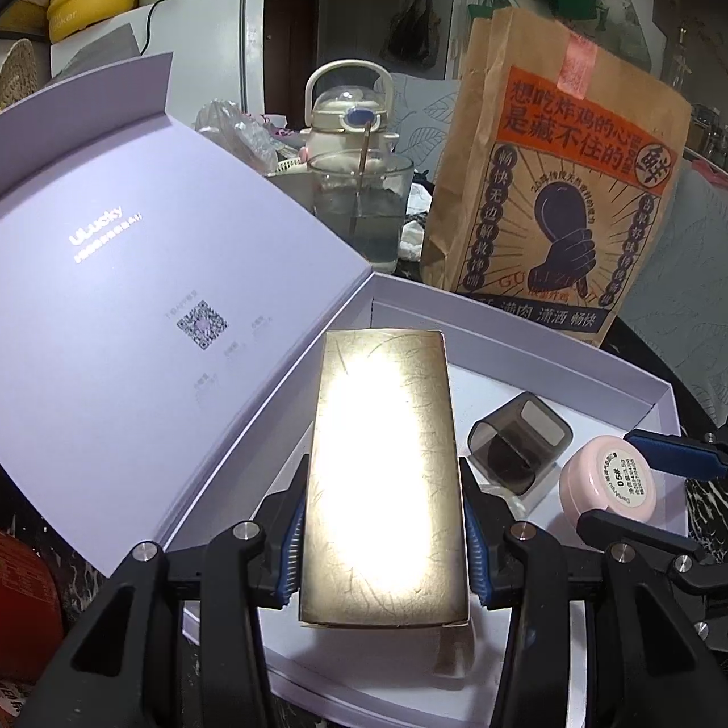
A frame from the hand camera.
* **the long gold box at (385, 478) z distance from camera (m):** 0.093
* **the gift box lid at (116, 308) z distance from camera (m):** 0.120
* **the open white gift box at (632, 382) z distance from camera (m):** 0.186
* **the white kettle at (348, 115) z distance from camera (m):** 0.262
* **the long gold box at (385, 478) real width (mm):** 42
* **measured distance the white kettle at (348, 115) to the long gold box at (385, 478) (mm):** 323
